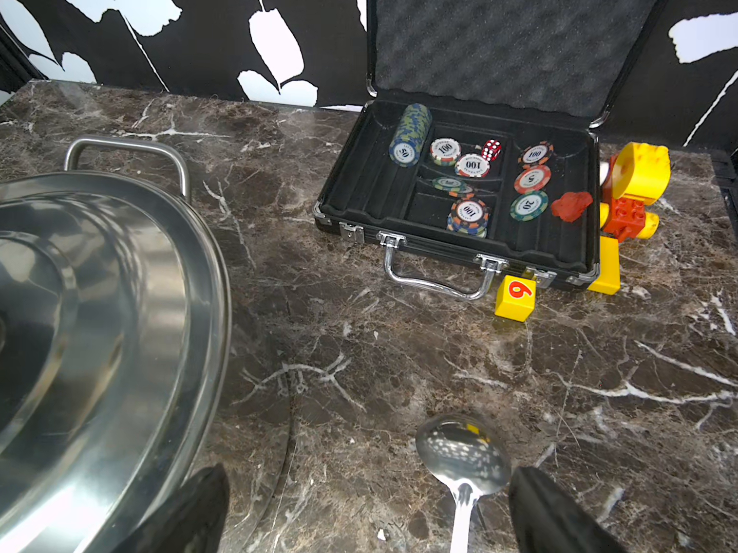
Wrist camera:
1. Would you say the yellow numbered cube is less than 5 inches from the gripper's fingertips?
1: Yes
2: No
2
